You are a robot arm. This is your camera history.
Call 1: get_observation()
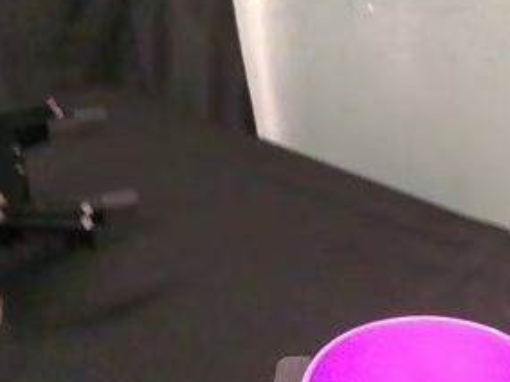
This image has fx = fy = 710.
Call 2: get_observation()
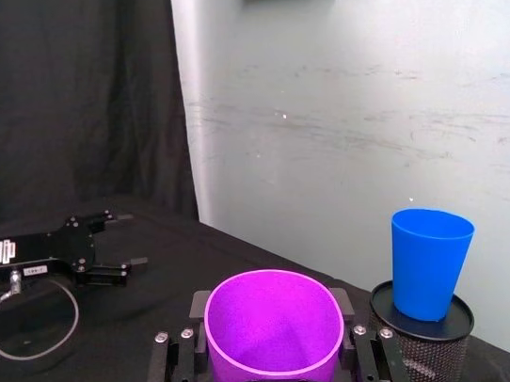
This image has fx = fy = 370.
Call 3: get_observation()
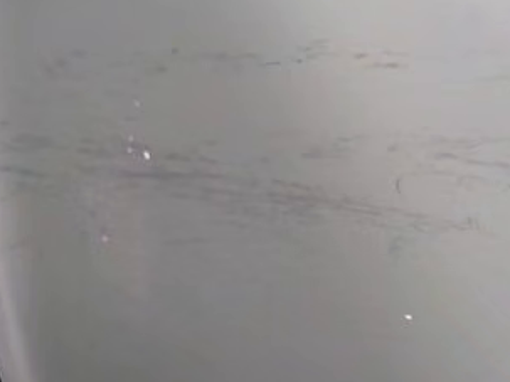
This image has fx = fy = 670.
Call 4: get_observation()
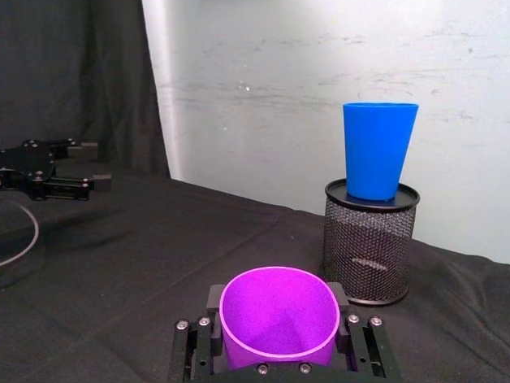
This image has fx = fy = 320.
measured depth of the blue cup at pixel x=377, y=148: 0.265 meters
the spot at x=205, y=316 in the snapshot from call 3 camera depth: 0.781 meters
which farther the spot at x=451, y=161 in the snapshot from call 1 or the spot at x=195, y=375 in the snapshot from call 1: The spot at x=451, y=161 in the snapshot from call 1
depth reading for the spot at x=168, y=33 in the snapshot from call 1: 1.031 meters
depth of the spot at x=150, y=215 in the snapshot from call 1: 0.596 meters
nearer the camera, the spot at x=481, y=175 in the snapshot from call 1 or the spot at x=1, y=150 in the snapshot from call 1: The spot at x=1, y=150 in the snapshot from call 1
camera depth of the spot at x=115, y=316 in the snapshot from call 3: 0.870 meters
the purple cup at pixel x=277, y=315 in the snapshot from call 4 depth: 0.167 meters
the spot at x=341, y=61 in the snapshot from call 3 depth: 0.623 meters
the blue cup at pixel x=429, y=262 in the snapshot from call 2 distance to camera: 0.293 meters
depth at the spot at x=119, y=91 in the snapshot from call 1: 0.913 meters
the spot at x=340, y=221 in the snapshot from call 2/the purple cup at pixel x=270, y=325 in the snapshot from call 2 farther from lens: The spot at x=340, y=221 in the snapshot from call 2
